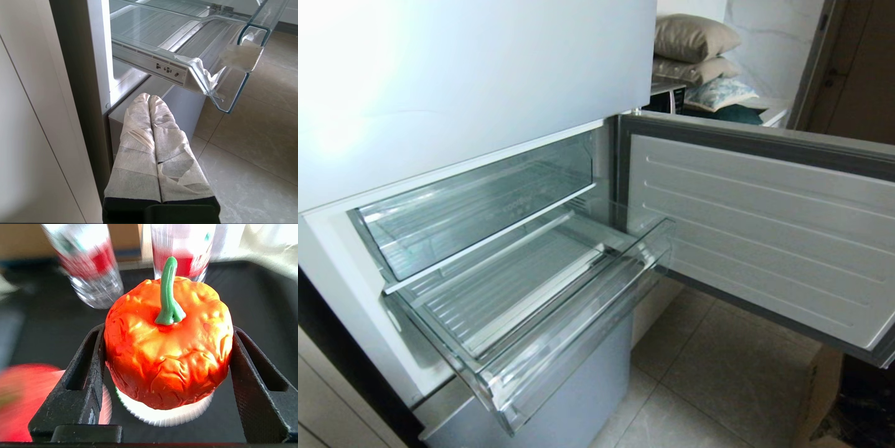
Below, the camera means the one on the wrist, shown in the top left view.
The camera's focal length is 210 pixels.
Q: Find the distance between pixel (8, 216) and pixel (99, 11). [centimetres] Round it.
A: 32
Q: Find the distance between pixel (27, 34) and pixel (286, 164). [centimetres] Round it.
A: 150
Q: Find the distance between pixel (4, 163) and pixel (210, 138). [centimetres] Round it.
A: 129
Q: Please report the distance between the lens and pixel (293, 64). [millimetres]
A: 1980
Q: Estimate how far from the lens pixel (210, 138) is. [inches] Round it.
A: 55
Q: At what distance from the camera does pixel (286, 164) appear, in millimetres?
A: 1314
